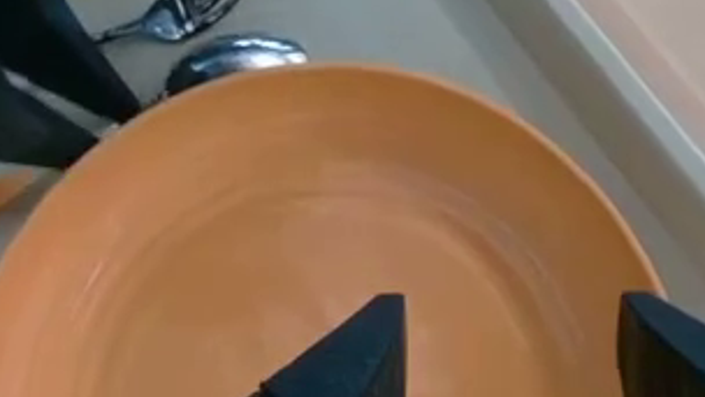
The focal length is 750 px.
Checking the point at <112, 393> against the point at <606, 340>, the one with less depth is the point at <606, 340>.
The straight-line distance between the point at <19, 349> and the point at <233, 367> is 3 inches.
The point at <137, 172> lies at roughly 11 inches from the camera.
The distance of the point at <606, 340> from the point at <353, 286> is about 4 inches.
